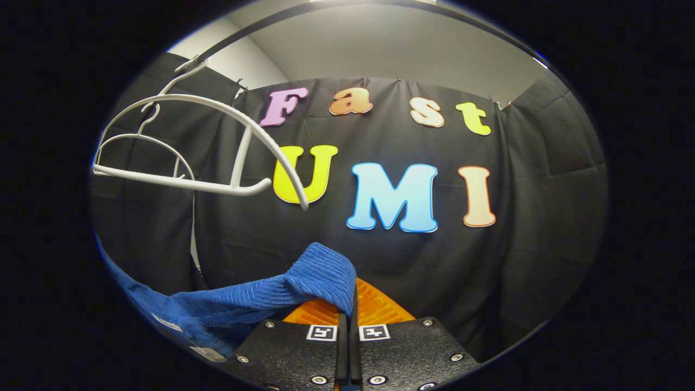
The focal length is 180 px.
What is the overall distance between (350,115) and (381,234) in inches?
26.28

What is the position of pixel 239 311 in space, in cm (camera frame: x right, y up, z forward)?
(-7.5, -8.8, 7.7)

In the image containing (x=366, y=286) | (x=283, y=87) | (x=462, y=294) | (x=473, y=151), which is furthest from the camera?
(x=283, y=87)

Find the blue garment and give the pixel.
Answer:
(320,274)

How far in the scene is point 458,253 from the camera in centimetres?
57.3

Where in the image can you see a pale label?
(162, 321)

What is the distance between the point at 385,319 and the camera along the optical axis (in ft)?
0.240

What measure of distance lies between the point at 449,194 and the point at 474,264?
1.234 ft

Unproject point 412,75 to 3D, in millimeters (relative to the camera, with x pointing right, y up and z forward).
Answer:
(962, 2110, 1813)

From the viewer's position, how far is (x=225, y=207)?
70.7 cm

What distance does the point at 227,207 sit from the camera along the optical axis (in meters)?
0.707

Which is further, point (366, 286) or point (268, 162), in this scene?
point (268, 162)

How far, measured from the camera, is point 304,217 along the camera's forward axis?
2.254ft

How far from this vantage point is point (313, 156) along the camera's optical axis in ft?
2.536

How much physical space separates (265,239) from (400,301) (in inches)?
24.40

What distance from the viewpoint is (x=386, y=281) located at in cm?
57.3

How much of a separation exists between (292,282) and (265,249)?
66.4 cm

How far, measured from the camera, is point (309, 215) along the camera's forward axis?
68.8cm

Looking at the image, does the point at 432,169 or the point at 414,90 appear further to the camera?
the point at 414,90
